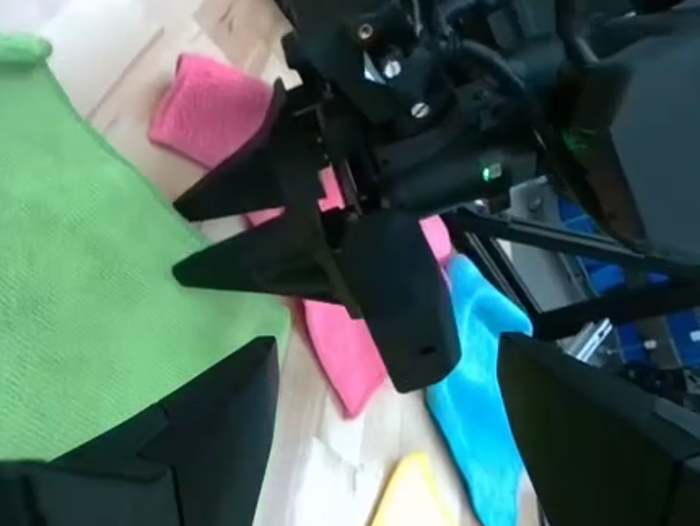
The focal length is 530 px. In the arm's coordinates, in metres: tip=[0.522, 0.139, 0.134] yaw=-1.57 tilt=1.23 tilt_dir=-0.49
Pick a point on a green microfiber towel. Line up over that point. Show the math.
Green microfiber towel: pixel (8, 323)
Going straight down, the gripper lands at: (55, 464)
Offset right in the picture ≈ -0.030 m
Offset up in the picture ≈ 0.038 m
Picture right, in the arm's axes = (cos(yaw), sin(yaw)) = (cos(-1.57), sin(-1.57)) = (0.001, -1.000)
Picture up, in the arm's axes = (-sin(yaw), cos(yaw)) = (1.000, 0.001)
Move = offset right × picture right + offset up × picture up = -0.030 × (0.001, -1.000) + 0.038 × (1.000, 0.001) = (0.038, 0.030) m
Goal = tip + move = (0.522, 0.139) + (0.038, 0.030) = (0.560, 0.169) m
Length of the move = √(0.038² + 0.030²) = 0.048 m
Lined up already (within 0.02 m)? 0.048 ≥ 0.02, so no
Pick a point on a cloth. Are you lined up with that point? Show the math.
Cloth: pixel (464, 398)
Going straight down, the gripper lands at: (55, 464)
Offset right in the picture ≈ 0.300 m
Offset up in the picture ≈ 0.118 m
Picture right, in the arm's axes = (cos(yaw), sin(yaw)) = (cos(-1.57), sin(-1.57)) = (0.001, -1.000)
Picture up, in the arm's axes = (-sin(yaw), cos(yaw)) = (1.000, 0.001)
Move = offset right × picture right + offset up × picture up = 0.300 × (0.001, -1.000) + 0.118 × (1.000, 0.001) = (0.118, -0.300) m
Goal = tip + move = (0.522, 0.139) + (0.118, -0.300) = (0.640, -0.161) m
Length of the move = √(0.118² + (-0.300)²) = 0.322 m
Lined up (within 0.02 m)? 0.322 ≥ 0.02, so no
